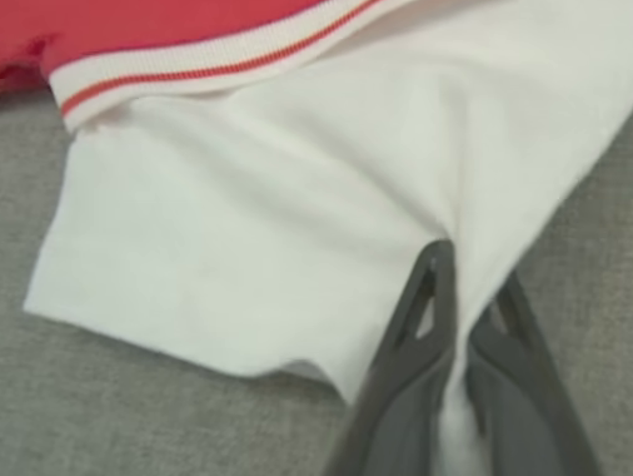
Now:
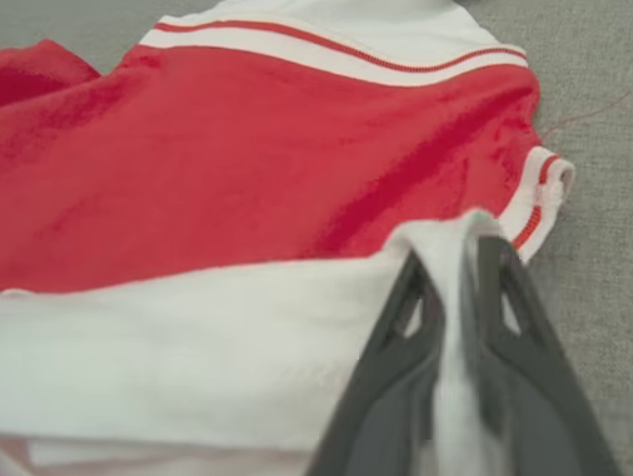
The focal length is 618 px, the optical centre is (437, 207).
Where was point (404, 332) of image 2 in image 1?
on the gripper
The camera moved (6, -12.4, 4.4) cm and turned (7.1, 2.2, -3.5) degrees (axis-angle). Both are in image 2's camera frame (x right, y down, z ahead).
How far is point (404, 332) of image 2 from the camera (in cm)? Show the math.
In image 1: it moves with the camera, so can't triangulate
Depth by eye ≈ 8.6 cm
